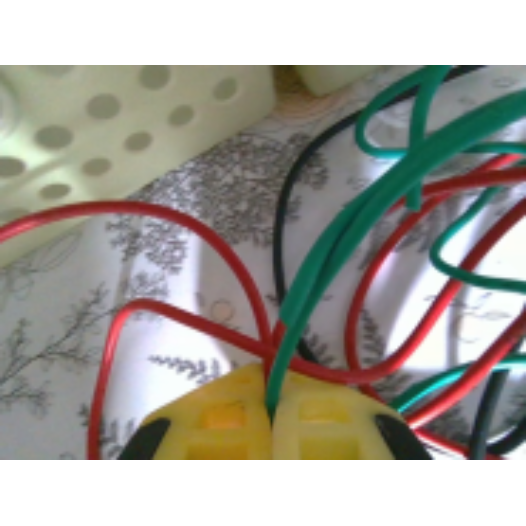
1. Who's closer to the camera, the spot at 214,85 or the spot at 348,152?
The spot at 214,85
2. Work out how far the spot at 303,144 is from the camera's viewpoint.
112 millimeters
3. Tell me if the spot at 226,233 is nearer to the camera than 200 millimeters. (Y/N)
Y
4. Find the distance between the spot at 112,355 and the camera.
106 millimeters
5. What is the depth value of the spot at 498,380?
83 millimeters
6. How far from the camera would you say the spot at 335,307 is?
98 millimeters
